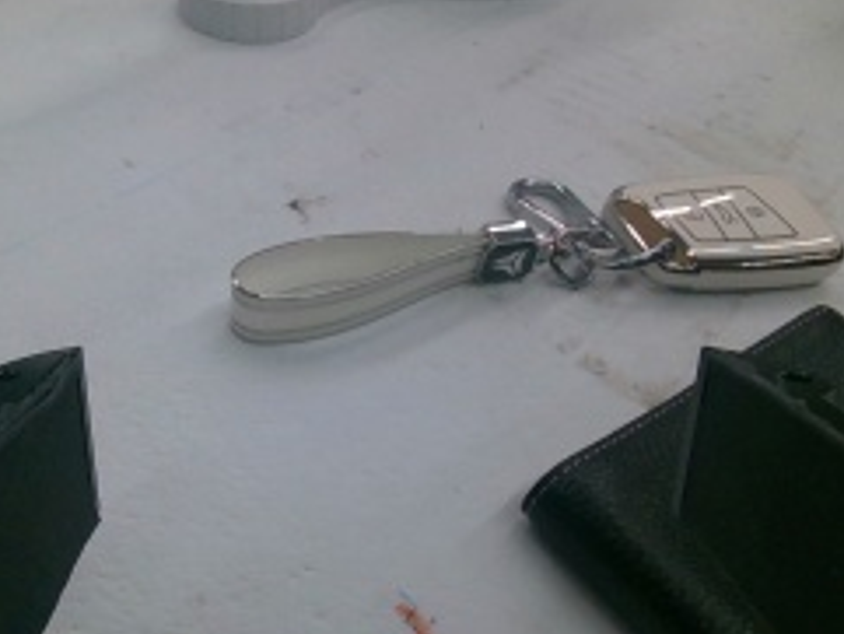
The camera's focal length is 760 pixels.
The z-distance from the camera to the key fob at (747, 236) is 8.9 inches.
